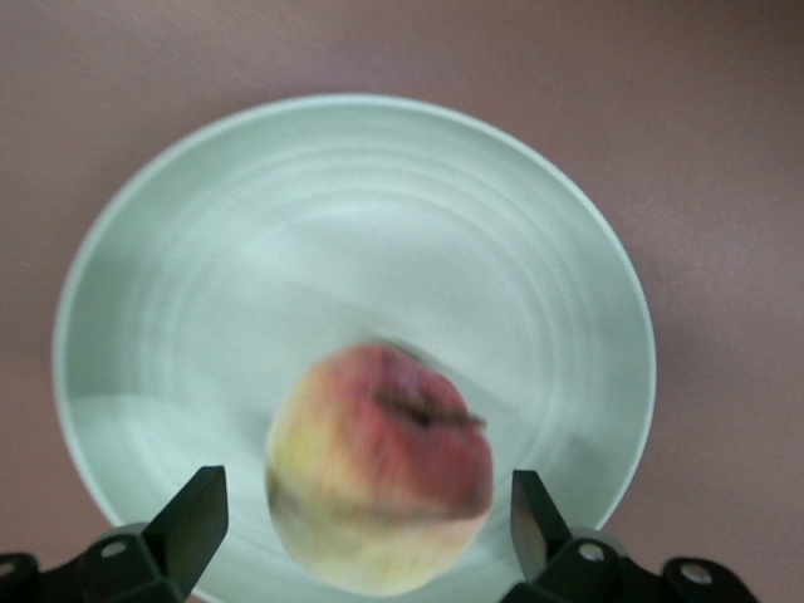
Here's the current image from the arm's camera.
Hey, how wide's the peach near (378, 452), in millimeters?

Roughly 77 millimeters.

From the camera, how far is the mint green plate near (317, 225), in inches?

Maybe 7.4 inches.

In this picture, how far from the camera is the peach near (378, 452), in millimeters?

I'd estimate 148 millimeters.

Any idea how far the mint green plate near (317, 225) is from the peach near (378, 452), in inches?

roughly 3.5 inches

